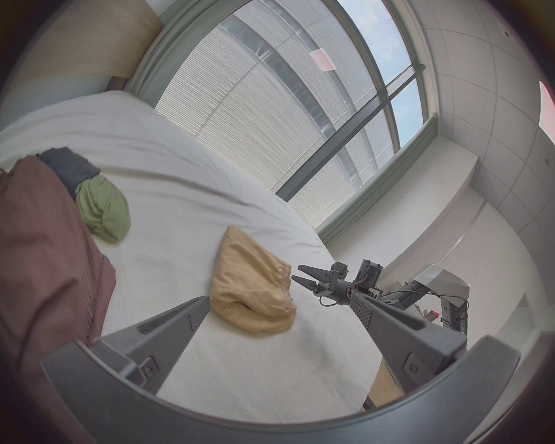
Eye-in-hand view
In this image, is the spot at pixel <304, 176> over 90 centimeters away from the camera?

yes

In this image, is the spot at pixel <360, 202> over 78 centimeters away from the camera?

yes

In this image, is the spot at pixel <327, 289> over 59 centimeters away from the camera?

no

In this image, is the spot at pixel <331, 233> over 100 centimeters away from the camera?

yes

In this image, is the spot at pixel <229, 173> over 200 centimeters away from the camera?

no

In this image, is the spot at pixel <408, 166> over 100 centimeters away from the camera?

yes

